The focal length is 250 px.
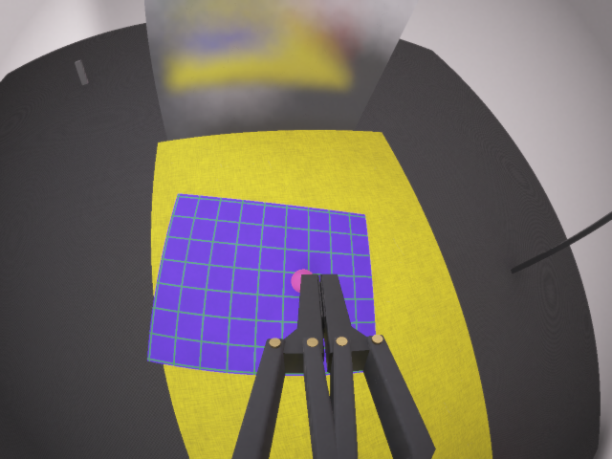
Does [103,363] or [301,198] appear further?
[103,363]

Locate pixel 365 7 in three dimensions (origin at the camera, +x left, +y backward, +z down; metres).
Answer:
(-0.141, -0.425, -0.525)

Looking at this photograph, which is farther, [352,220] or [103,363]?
[103,363]

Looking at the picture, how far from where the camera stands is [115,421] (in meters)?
0.77

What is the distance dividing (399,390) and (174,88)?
70.2 centimetres

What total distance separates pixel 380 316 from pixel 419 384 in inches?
6.48

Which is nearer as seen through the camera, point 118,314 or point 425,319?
point 425,319

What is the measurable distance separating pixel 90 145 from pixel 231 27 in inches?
72.44

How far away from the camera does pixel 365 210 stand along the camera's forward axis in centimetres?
53.7

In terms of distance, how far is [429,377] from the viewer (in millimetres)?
399

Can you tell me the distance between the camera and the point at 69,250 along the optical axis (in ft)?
3.53

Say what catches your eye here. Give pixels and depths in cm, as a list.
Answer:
- ball [297,278]: 39.8 cm

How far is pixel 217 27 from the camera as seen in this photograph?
40.5cm

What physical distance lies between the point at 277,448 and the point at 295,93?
808 millimetres

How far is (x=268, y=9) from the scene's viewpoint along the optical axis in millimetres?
397

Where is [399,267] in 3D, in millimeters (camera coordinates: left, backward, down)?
(-191, -493, 78)

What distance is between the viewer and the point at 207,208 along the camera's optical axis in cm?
45.3

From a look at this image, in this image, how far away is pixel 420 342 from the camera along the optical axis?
429 millimetres
